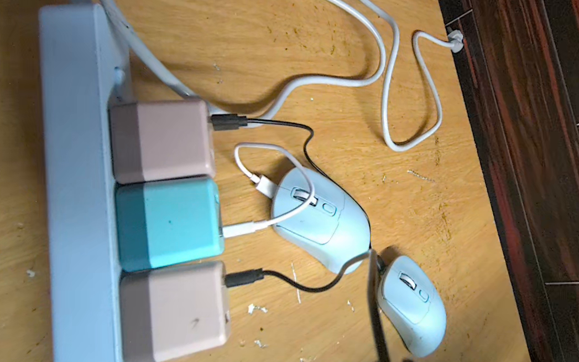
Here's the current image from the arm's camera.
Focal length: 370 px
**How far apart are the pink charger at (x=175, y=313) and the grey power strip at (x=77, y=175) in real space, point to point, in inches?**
The distance is about 3.0 inches.

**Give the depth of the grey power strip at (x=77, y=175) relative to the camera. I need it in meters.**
0.205 meters.

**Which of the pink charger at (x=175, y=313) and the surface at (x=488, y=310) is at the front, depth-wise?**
Closer: the pink charger at (x=175, y=313)

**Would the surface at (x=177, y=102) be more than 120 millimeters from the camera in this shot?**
Yes

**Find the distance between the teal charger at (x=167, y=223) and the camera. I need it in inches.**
Roughly 8.2 inches.

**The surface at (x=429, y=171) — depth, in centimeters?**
About 46.3 centimeters from the camera.

